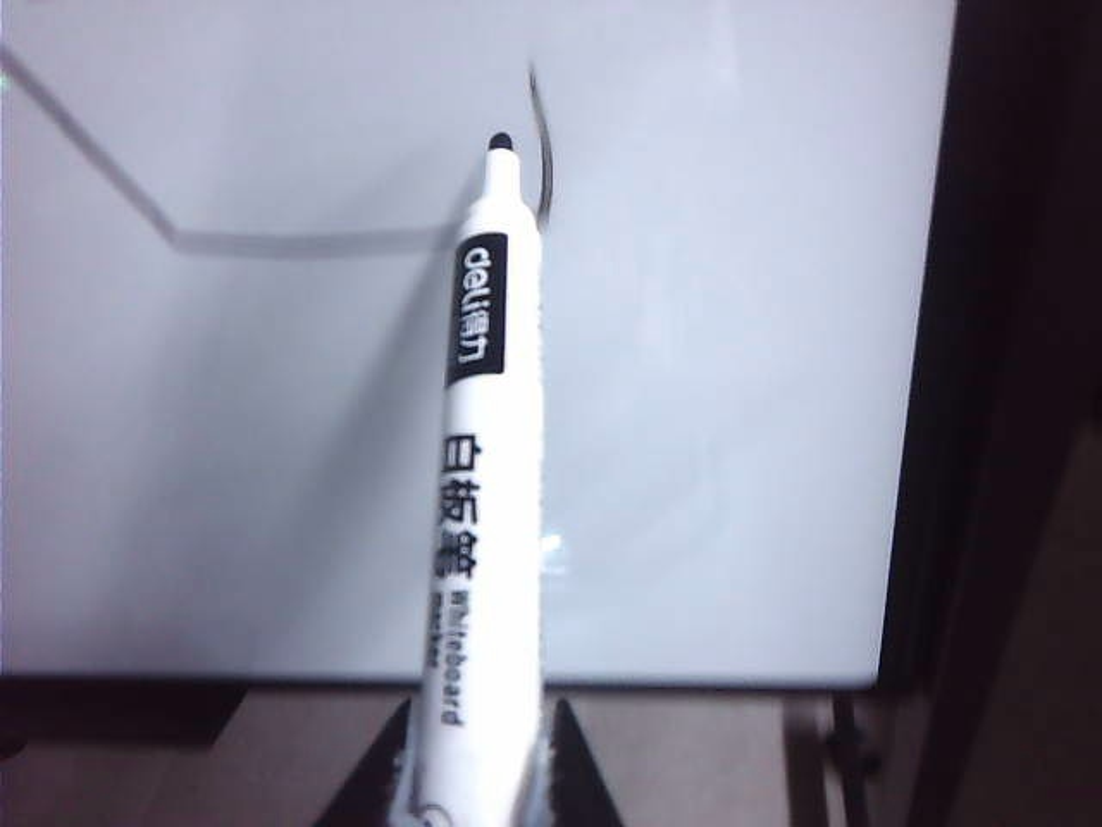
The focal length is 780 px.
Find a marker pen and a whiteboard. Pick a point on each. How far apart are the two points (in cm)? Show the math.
Marker pen: pixel (479, 690), depth ≈ 9.2 cm
Whiteboard: pixel (224, 340), depth ≈ 23.1 cm
Offset across the image ≈ 10.4 cm
Depth offset = 23.1 − 9.2 = 13.9 cm
Distance = √(offset across the image² + depth offset²) = √(10.4² + 13.9²) = 17.4 cm
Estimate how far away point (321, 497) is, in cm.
28.4
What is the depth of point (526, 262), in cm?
12.8
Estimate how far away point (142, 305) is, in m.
0.225
